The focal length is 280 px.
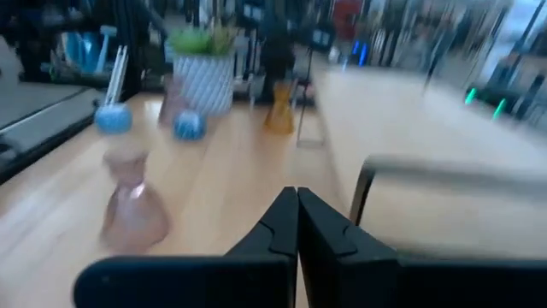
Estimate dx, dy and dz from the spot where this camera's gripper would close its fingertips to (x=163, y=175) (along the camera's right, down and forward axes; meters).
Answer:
(-0.166, 0.015, 0.287)

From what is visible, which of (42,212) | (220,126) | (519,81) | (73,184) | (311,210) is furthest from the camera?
(519,81)

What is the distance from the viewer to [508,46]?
3.137m

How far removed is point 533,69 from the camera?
2.935 meters

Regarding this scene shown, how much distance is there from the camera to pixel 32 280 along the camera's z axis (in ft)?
0.781

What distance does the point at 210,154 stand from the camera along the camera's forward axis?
0.463m

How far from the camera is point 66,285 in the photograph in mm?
236

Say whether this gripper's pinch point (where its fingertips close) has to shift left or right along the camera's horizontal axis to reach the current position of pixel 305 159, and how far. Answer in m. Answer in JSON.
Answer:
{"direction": "right", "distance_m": 0.047}

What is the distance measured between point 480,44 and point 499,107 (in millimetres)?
1011

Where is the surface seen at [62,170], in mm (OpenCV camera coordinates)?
(-292, 26, 383)

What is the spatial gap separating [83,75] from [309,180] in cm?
66.4

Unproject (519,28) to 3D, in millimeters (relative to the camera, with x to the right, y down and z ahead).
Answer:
(2757, -1378, 3077)

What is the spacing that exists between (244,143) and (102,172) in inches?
9.12

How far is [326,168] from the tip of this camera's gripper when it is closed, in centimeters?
36.3

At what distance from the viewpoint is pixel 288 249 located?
0.060 m

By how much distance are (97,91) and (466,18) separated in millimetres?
4501

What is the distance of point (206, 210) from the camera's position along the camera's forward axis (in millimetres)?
341

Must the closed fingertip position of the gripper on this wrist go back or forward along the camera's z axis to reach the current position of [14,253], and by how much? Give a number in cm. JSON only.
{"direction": "forward", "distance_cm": 15.0}

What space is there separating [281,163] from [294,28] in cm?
26.1

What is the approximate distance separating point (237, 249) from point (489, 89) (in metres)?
3.937

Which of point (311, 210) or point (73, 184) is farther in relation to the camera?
point (73, 184)

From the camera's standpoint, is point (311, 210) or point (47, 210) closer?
point (311, 210)

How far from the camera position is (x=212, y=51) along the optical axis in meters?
0.576

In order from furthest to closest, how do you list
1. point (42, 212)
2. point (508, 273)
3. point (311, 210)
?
point (42, 212) > point (311, 210) > point (508, 273)

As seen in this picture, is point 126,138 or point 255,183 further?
point 126,138

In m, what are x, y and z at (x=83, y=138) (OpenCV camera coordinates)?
(-0.324, -0.024, 0.471)

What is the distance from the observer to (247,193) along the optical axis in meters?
0.379
